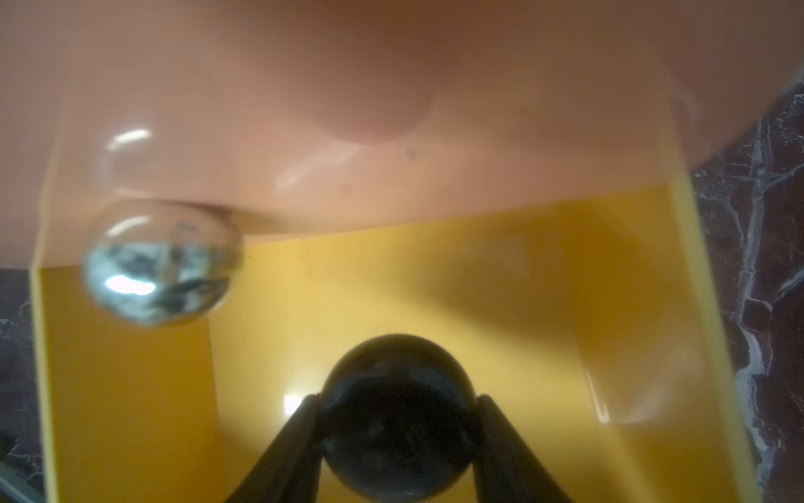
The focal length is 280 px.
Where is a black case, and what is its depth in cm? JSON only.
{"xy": [396, 369], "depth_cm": 7.6}
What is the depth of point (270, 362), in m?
0.166
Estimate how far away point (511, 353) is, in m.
0.146
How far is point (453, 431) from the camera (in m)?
0.075
